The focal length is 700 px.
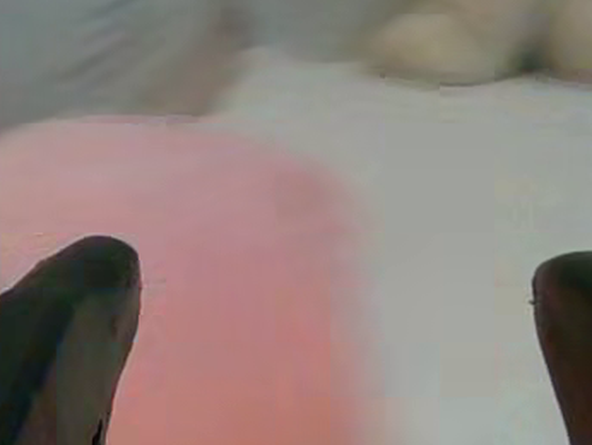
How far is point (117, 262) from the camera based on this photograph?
97mm

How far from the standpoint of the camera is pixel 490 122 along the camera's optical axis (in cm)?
90.7

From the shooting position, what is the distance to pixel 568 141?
0.86m

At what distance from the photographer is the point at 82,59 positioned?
2.021 ft

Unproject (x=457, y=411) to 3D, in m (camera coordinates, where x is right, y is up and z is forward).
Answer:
(0.094, -0.110, 0.412)

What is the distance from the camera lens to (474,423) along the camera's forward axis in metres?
0.40

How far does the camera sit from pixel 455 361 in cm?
45.5

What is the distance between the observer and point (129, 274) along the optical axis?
10.0 cm

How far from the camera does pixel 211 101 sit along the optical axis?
93.9cm

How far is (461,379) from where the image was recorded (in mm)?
440
